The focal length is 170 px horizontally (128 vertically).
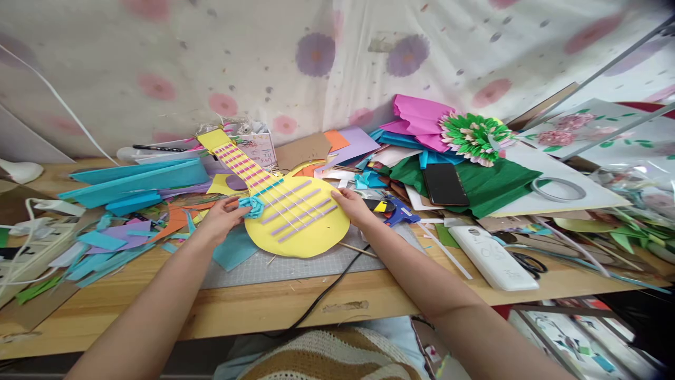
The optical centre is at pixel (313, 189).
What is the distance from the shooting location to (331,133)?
20.94 inches

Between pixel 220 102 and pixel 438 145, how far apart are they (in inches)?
23.48

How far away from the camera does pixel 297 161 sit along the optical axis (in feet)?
1.68

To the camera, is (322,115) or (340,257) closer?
(340,257)

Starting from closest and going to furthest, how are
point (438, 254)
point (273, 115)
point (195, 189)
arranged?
1. point (438, 254)
2. point (195, 189)
3. point (273, 115)

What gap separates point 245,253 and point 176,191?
0.29 metres

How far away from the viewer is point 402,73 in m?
0.42

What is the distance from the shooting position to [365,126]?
1.815ft

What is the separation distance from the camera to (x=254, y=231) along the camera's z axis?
0.33 metres

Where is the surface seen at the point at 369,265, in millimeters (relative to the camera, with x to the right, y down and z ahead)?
(108, 194, 323)

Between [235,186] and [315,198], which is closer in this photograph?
[315,198]

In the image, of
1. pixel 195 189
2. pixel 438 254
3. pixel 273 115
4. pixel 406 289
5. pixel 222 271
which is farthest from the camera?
pixel 273 115

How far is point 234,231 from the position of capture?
35.9cm

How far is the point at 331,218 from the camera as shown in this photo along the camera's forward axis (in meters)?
0.35

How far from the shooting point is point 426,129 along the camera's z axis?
0.46 m

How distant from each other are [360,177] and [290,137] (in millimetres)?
295

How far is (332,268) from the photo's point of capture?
1.043ft

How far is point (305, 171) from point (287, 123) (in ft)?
0.69

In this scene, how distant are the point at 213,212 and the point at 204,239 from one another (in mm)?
62

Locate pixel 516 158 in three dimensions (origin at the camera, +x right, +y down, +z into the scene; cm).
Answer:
(54.5, -11.0, 44.9)

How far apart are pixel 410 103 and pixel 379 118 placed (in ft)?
0.29

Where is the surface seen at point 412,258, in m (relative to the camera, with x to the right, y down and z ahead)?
(0.160, 0.147, 0.271)
